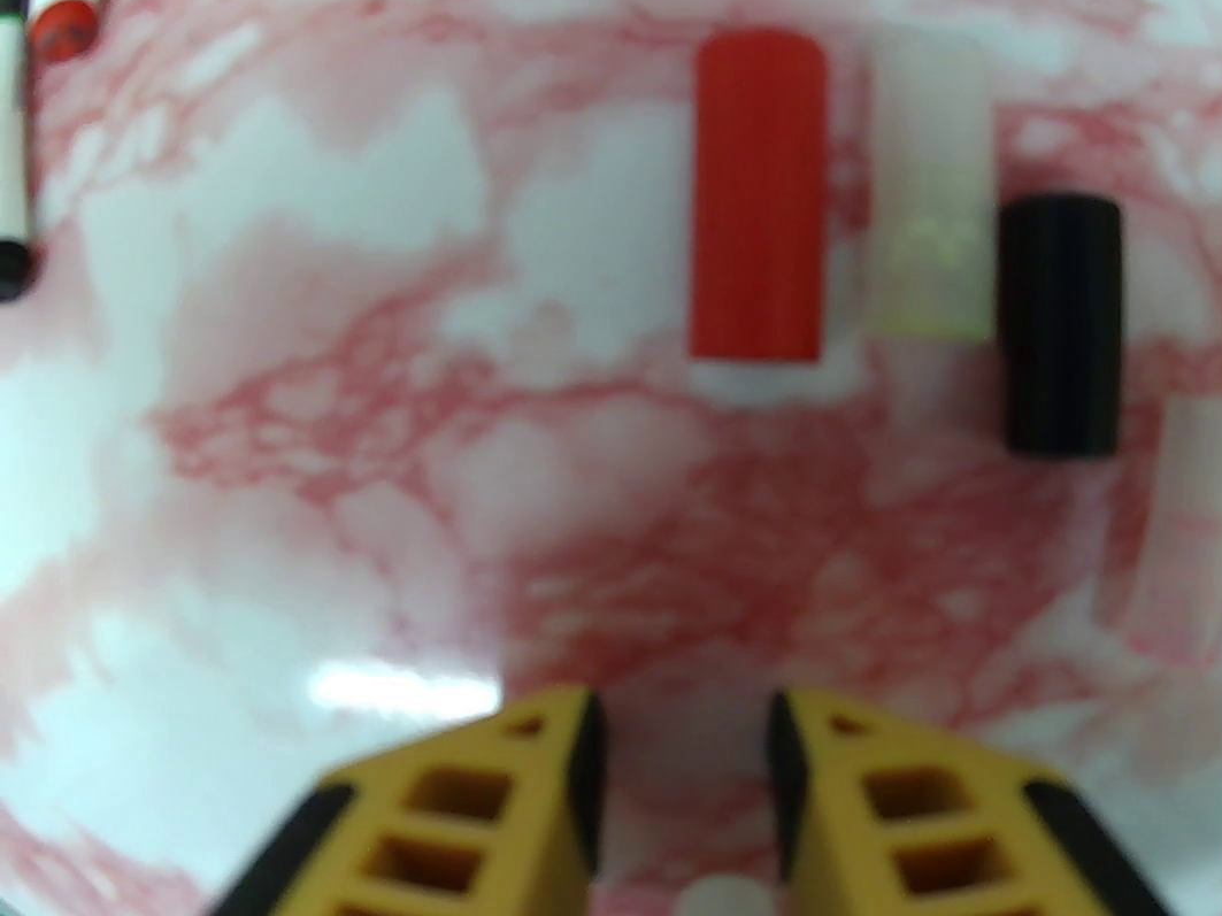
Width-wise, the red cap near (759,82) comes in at 1.4 centimeters.
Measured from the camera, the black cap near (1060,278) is 8.1 centimeters away.
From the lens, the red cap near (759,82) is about 8.2 centimeters away.
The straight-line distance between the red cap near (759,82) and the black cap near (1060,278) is 4.1 centimeters.
